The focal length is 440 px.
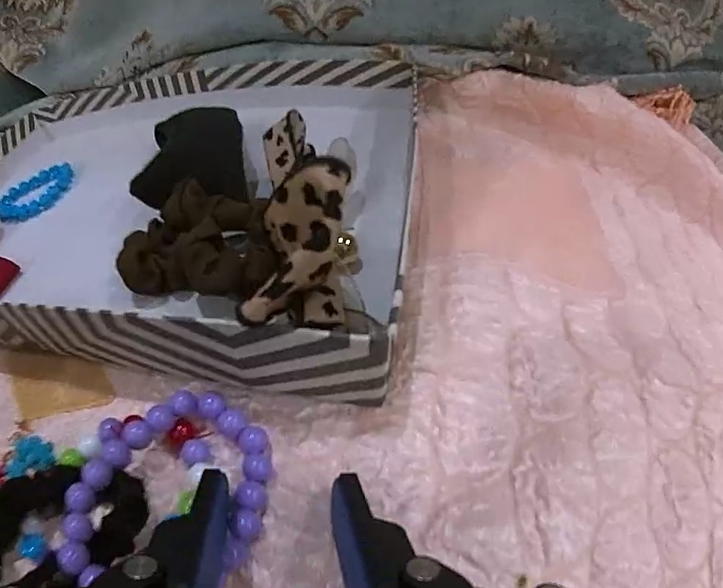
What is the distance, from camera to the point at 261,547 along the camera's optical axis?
0.343 feet

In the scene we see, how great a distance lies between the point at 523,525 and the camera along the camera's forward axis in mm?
109

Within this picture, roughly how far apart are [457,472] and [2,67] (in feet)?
1.82

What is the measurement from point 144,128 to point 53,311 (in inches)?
8.86

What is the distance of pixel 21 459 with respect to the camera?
4.44 inches

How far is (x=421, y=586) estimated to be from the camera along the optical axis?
6.8 cm

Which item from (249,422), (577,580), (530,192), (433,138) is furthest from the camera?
(433,138)

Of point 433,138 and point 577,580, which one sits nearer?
point 577,580

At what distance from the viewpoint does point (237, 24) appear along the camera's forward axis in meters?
0.31

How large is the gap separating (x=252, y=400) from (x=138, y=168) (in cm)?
19.2

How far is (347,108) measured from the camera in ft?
0.92

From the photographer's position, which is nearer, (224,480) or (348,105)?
(224,480)

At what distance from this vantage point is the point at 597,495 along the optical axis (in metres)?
0.11

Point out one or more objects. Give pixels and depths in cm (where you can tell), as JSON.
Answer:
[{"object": "purple bead bracelet", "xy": [222, 427]}, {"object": "striped box", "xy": [150, 334], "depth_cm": 12.0}, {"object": "black scrunchie", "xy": [43, 506], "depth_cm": 9.5}, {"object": "brown scrunchie", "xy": [179, 248], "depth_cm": 15.8}, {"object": "leopard bow", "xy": [301, 233], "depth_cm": 10.7}]

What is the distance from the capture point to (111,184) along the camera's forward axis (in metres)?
0.24

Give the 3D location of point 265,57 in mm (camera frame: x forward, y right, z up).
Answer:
(317, -67, 196)

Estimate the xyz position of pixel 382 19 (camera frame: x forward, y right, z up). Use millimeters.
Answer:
(304, 28, 221)

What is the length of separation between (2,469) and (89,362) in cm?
5.7
